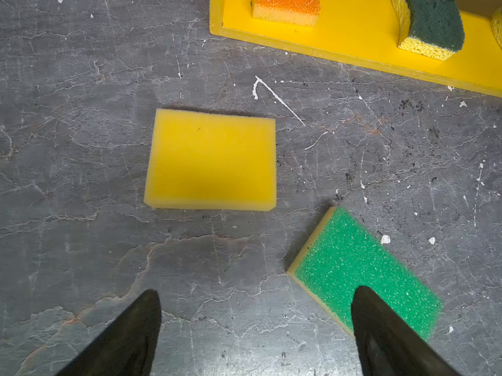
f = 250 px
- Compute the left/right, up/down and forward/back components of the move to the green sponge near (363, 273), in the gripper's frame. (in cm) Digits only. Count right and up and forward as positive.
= [8.8, -7.7, 8.1]
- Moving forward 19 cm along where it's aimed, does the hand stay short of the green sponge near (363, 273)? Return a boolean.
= False
